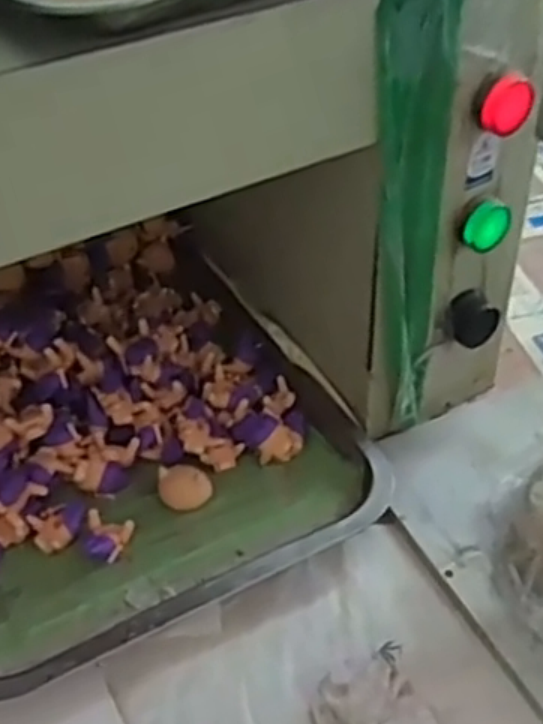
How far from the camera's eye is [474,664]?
1.488 feet

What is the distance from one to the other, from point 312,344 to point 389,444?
78mm

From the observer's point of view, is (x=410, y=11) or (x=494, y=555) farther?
(x=494, y=555)

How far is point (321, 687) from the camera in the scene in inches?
16.82

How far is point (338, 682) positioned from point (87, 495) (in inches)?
7.05

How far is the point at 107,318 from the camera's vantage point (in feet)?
1.93

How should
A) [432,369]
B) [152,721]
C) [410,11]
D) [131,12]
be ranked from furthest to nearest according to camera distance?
[432,369]
[152,721]
[410,11]
[131,12]

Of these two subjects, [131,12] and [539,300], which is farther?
[539,300]

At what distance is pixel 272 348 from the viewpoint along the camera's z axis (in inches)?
22.87

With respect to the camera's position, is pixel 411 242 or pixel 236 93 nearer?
pixel 411 242

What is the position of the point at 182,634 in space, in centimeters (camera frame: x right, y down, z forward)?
(-4.6, 14.0, 45.6)

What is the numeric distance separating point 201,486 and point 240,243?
0.661ft

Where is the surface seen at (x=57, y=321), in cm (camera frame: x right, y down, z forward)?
(-13.3, -2.5, 56.8)

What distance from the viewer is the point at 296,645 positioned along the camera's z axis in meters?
0.45

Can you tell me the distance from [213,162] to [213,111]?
34mm

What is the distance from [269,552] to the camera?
47.5 centimetres

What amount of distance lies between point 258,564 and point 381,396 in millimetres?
124

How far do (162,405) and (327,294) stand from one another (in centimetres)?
12.6

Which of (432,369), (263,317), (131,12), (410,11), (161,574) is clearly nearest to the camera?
(131,12)

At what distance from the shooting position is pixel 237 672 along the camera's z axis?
0.44 metres

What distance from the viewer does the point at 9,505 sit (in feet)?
1.57

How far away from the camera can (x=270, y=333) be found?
0.58 m

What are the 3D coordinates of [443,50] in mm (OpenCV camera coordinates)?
(74, -135, 398)
